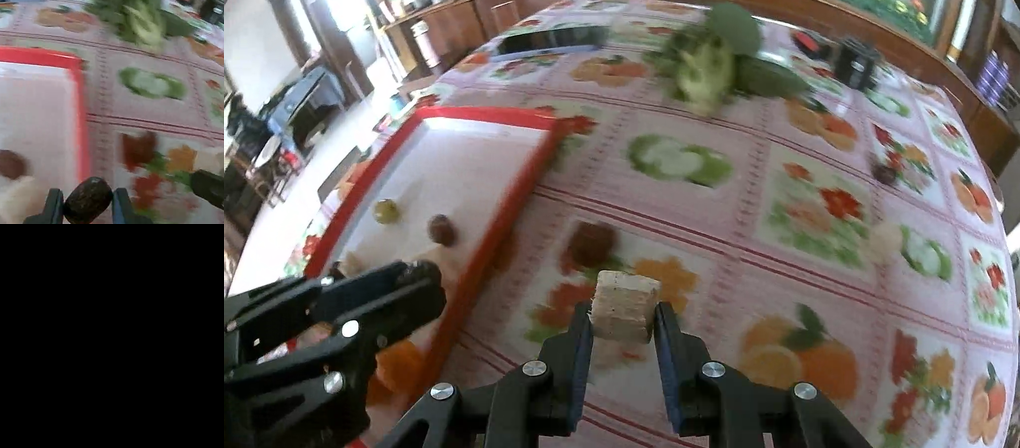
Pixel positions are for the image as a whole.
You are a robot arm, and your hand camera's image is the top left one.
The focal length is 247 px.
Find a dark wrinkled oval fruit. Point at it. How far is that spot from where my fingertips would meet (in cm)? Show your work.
Where the fingertips would meet: at (86, 196), depth: about 13.1 cm
Dark wrinkled oval fruit: at (89, 202), depth: about 11.4 cm
Ahead = object depth - fingertip depth = 11.4 - 13.1 = -1.7 cm
Right of the fingertips: about 0.1 cm
Down from the fingertips: about -0.1 cm
Total distance = sqrt(ahead^2 + right^2 + down^2) = sqrt((-1.7)^2 + 0.1^2 + (-0.1)^2) = 1.7 cm
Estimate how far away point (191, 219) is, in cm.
19.5
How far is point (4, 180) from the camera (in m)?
0.185
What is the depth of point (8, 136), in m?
0.208
